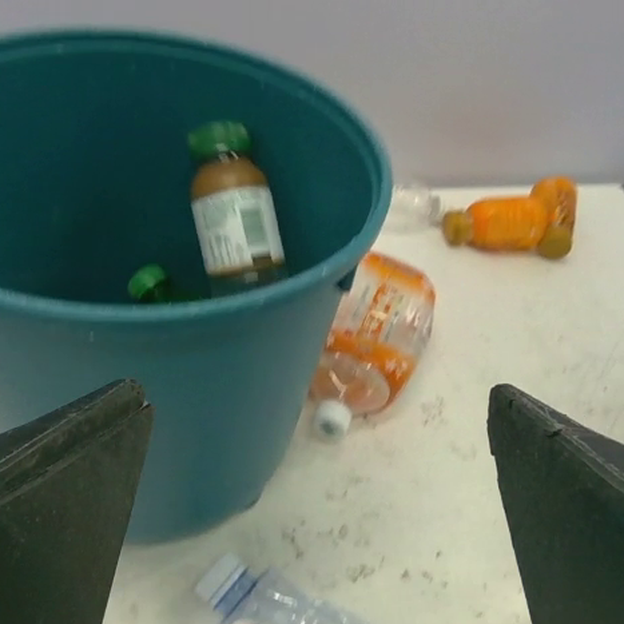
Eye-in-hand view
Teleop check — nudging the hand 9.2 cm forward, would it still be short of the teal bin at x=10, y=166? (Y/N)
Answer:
Y
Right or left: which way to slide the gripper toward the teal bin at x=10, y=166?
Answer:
left
